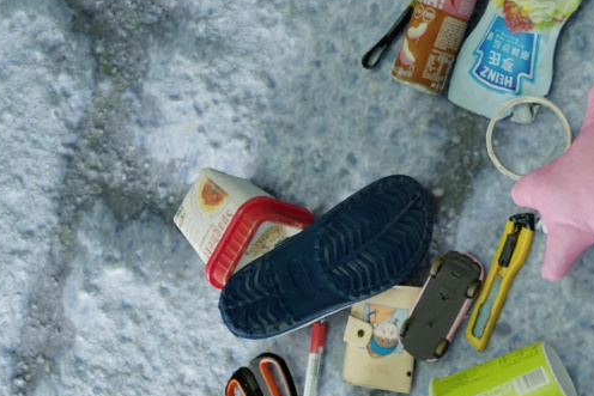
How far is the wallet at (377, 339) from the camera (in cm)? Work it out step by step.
Edge pixels: (396, 285), (396, 392)
Physical span across the view ~ 11.6 cm
Span in pixels = 392 - 285 = 107 px
Focal length ~ 1100 px
Depth = focal length * physical span / span in pixels = 1100 * 11.6 / 107 = 119.3 cm
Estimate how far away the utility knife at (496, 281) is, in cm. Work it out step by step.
Edge pixels: (528, 211), (474, 348)
Physical span across the view ~ 15.2 cm
Span in pixels = sqrt((528 - 474)**2 + (348 - 211)**2) = 147 px
Depth = focal length * physical span / span in pixels = 1100 * 15.2 / 147 = 113.7 cm
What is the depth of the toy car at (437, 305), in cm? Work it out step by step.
Edge pixels: (467, 253), (415, 359)
Physical span across the view ~ 12.4 cm
Span in pixels = sqrt((467 - 415)**2 + (359 - 253)**2) = 118 px
Depth = focal length * physical span / span in pixels = 1100 * 12.4 / 118 = 115.6 cm
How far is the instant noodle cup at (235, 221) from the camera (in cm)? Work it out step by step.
Edge pixels: (207, 281), (308, 210)
Physical span across the view ~ 13.7 cm
Span in pixels = sqrt((308 - 207)**2 + (281 - 210)**2) = 123 px
Depth = focal length * physical span / span in pixels = 1100 * 13.7 / 123 = 122.5 cm
